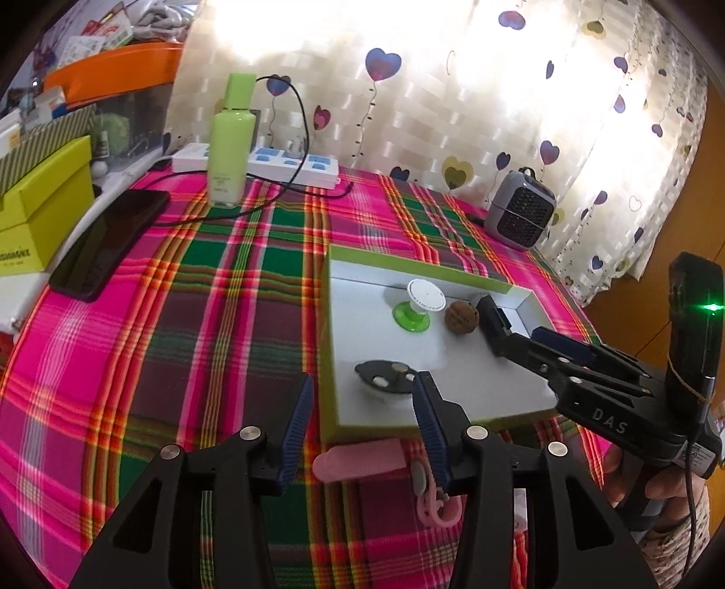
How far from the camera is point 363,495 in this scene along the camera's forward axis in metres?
0.133

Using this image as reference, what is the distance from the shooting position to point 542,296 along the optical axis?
0.365 metres

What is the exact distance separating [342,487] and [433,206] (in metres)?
0.444

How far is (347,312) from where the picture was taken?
222 millimetres

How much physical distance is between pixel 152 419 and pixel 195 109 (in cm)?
51.0

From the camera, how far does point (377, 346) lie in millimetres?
208

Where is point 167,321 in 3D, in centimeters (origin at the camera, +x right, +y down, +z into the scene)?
(-13.9, 0.9, 16.6)

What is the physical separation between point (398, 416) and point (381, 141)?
47.9cm

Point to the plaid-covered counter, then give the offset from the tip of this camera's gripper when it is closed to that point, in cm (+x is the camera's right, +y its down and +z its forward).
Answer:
[181, 317], offset (-13.0, -2.8, 4.1)

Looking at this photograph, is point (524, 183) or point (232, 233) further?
point (524, 183)

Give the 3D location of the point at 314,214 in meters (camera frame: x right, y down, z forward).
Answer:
(-0.055, -0.108, 0.305)

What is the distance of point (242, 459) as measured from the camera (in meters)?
0.063

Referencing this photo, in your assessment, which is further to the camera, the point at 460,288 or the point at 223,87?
the point at 223,87

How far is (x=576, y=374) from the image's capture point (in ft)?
0.384

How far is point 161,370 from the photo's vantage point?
0.141 metres

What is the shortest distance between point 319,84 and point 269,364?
1.565ft

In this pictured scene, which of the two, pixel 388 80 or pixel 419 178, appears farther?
pixel 419 178

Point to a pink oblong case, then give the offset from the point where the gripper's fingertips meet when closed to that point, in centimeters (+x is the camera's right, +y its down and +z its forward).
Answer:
[360, 460], offset (-0.1, 4.2, -0.5)

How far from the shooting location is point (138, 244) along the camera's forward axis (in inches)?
7.77
